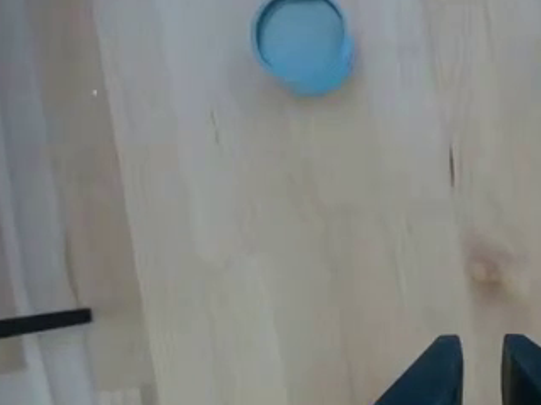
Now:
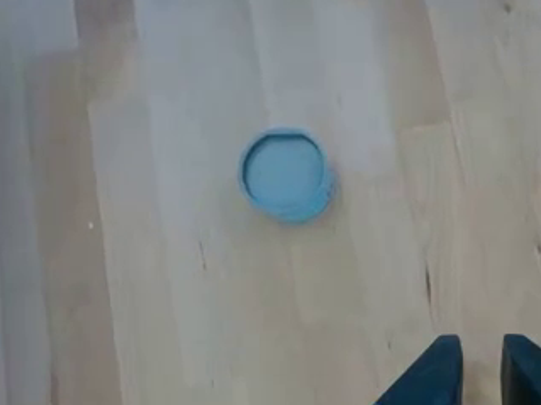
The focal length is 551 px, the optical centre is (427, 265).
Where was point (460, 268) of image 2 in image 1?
[486, 150]
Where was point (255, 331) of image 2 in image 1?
[270, 209]
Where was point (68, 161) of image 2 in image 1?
[68, 21]
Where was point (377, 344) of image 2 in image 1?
[396, 227]
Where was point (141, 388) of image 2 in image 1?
[156, 263]
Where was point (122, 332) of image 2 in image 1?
[135, 206]
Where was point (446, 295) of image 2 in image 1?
[471, 178]
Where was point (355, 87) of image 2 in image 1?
out of view
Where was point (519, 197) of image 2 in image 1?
out of view
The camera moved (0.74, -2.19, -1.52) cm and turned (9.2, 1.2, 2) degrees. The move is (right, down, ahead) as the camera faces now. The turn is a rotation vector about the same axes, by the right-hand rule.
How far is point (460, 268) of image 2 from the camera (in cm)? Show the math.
In image 1: (486, 150)
Lens distortion: small
Without the rotation = (486, 150) rotated by (-9.2, -1.2, -2) degrees = (471, 238)
Parallax in y = 238 - 268 = -30 px
Pixels from centre = 238 - 265 = -27 px
Depth = (focal length * move down - pixels from centre * move ahead) / parallax = (551 * (-2.19) - (-27) * (-1.52)) / (-30) = (-1206.69 - 41.04) / (-30) = -1247.73 / (-30) = 41.6 cm
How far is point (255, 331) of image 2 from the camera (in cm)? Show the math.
In image 1: (270, 209)
Lens distortion: small
Without the rotation = (270, 209) rotated by (-9.2, -1.2, -2) degrees = (258, 303)
Parallax in y = 303 - 331 = -28 px
Pixels from centre = 303 - 265 = 38 px
Depth = (focal length * move down - pixels from centre * move ahead) / parallax = (551 * (-2.19) - 38 * (-1.52)) / (-28) = (-1206.69 - (-57.76)) / (-28) = -1148.93 / (-28) = 41.0 cm
